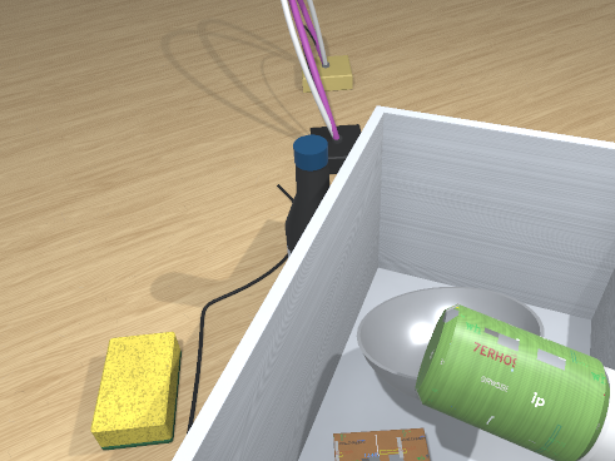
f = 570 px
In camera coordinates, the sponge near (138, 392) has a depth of 54.2 centimetres.
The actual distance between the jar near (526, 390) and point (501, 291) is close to 31.7 centimetres.
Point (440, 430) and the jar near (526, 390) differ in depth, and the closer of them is the jar near (526, 390).
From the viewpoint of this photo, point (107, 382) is 55.2 centimetres away.
